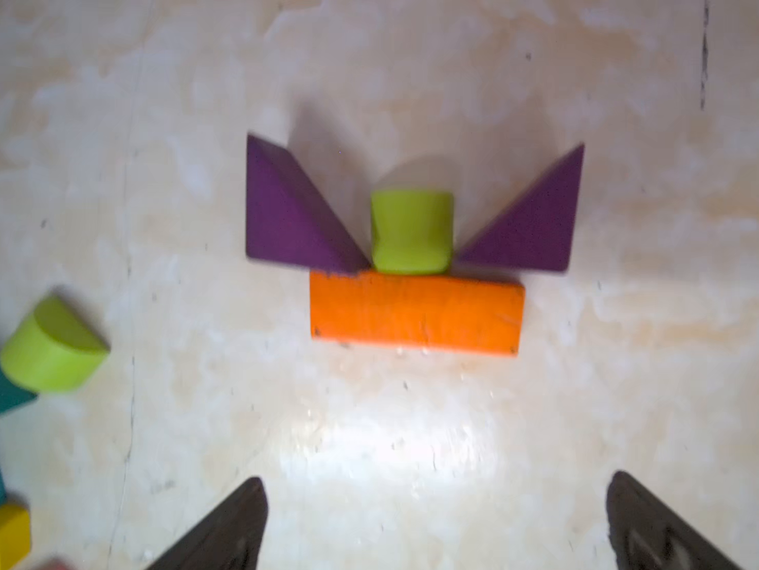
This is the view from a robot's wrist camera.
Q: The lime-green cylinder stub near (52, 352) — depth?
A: Looks like 15.6 cm.
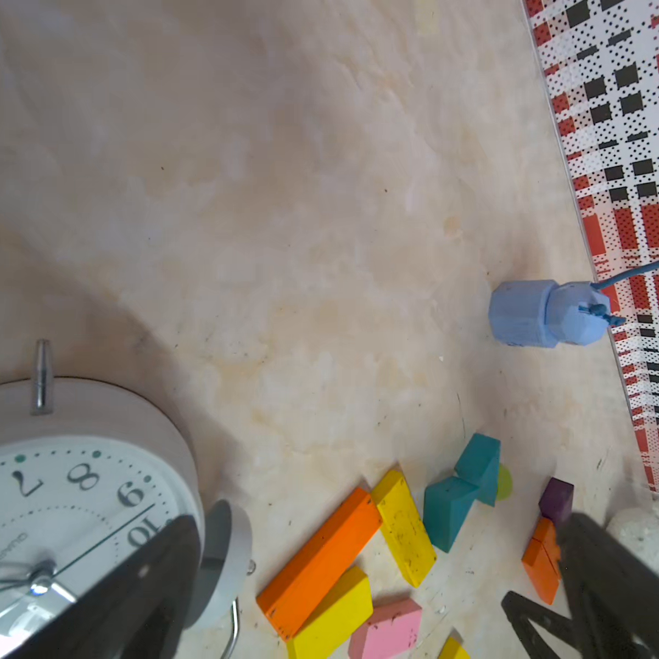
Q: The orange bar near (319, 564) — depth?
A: Looks like 24.2 cm.
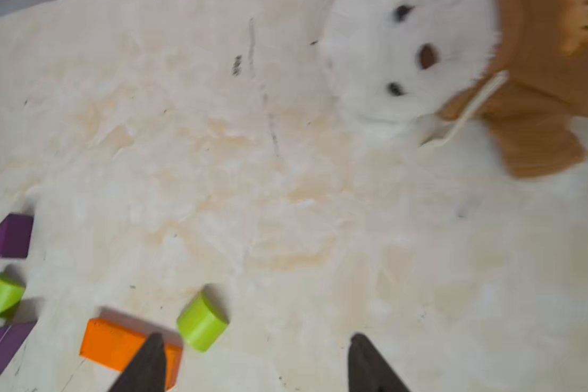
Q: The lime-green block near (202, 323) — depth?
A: Looks like 28.8 cm.
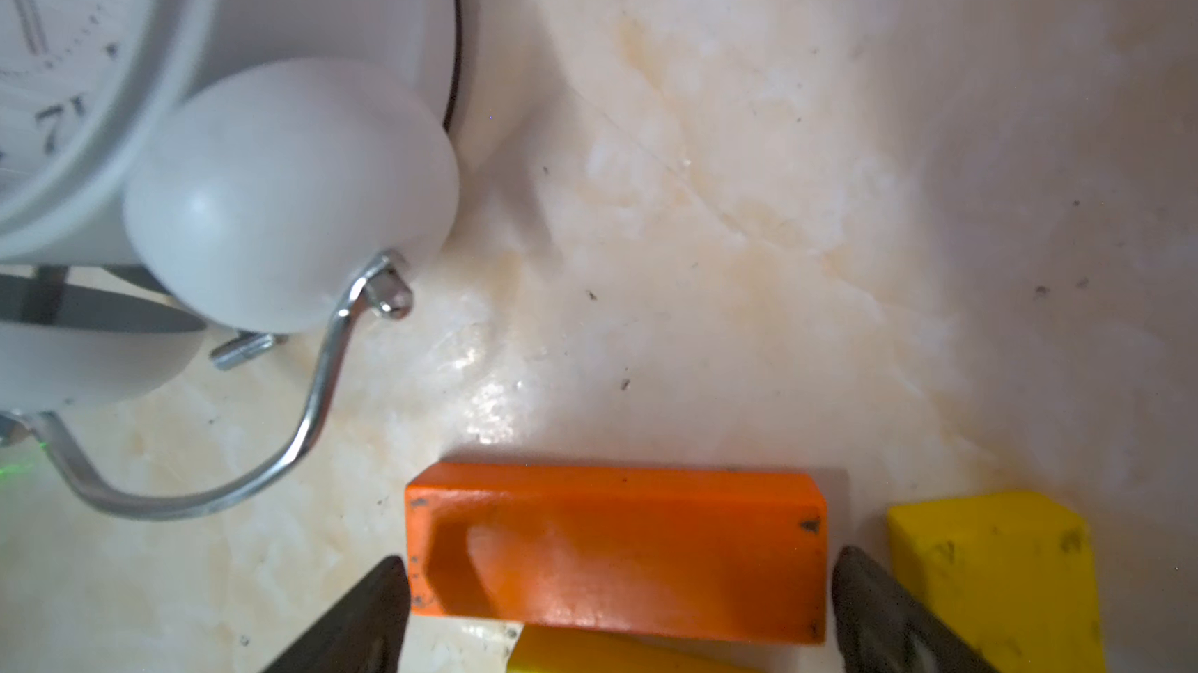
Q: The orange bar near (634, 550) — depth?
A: Looks like 9.9 cm.
